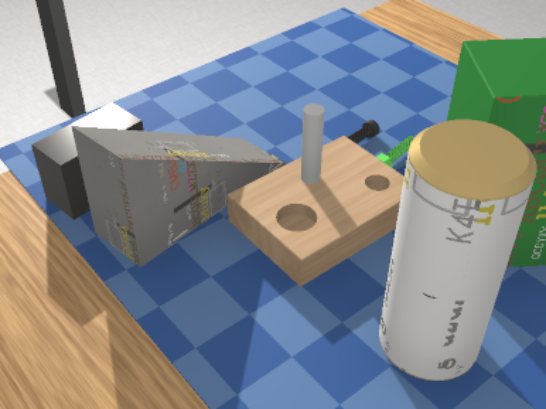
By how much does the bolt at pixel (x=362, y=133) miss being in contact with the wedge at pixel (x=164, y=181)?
44 mm
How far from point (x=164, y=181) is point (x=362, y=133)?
173 mm
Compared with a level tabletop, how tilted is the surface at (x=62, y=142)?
0 deg
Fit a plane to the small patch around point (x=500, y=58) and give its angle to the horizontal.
0 deg
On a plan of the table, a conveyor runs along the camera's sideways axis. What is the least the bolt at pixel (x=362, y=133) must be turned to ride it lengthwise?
43 deg
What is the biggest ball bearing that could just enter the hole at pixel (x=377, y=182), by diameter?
16 mm
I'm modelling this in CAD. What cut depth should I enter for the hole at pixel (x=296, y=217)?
9 mm
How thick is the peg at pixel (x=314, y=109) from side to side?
13 mm
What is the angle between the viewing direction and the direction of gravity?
48 deg
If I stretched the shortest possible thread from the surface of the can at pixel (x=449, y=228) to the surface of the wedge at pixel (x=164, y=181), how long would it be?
134 mm
